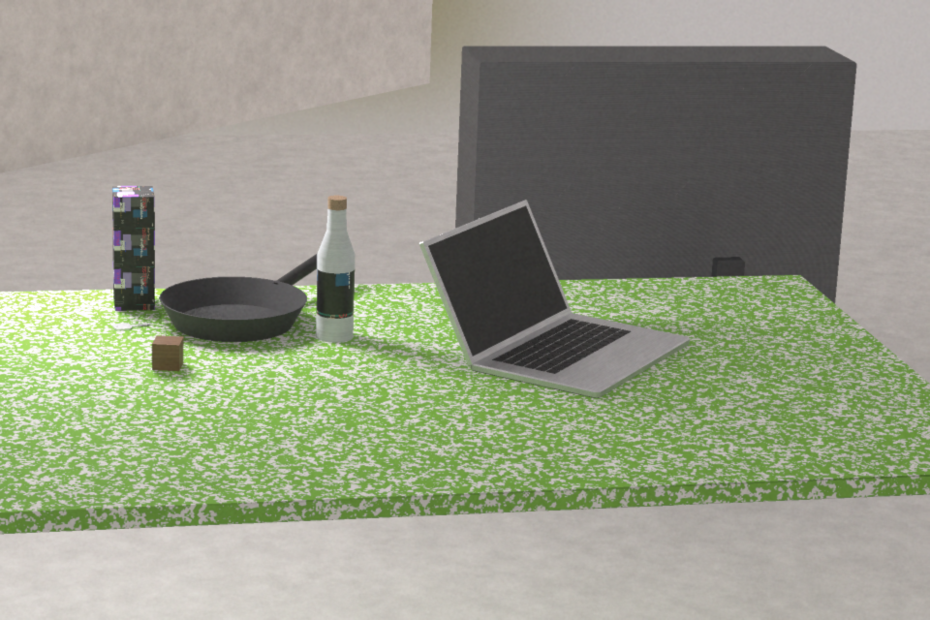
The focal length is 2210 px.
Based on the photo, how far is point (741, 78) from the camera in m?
4.96

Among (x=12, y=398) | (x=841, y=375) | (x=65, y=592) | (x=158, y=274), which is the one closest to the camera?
(x=12, y=398)

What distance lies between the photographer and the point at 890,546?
4.70 meters

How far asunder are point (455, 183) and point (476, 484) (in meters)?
4.67

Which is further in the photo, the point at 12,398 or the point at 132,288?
the point at 132,288

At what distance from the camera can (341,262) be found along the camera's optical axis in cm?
349.8

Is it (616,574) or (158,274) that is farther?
(158,274)

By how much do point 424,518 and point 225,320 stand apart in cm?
137.0

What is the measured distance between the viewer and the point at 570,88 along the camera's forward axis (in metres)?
4.89

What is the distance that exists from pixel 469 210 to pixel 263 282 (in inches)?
52.75

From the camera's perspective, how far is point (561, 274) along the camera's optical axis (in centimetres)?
501.8

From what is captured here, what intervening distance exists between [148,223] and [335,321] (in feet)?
1.19

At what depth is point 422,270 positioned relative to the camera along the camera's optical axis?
656.0cm

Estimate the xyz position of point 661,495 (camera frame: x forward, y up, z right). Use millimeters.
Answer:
(3000, -252, 266)

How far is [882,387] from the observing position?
3427mm

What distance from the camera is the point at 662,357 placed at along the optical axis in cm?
350.4

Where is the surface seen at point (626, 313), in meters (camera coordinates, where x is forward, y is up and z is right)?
(3.745, -0.006, 0.273)
